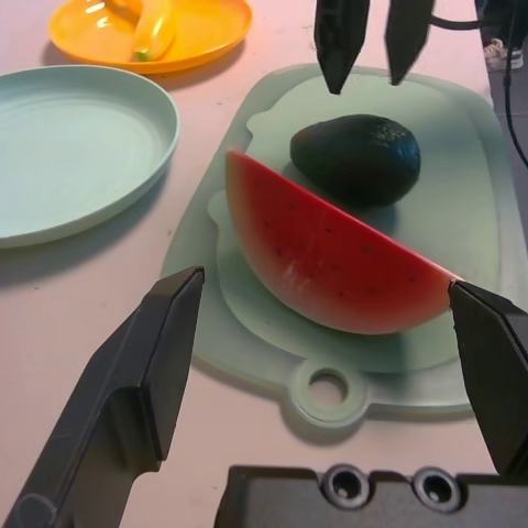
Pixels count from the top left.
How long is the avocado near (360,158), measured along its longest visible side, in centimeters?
8.1 cm

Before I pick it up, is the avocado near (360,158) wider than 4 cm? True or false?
true

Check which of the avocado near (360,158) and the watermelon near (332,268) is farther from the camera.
the avocado

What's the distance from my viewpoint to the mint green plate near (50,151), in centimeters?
31.1 cm

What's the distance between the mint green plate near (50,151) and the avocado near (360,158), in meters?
0.223 m

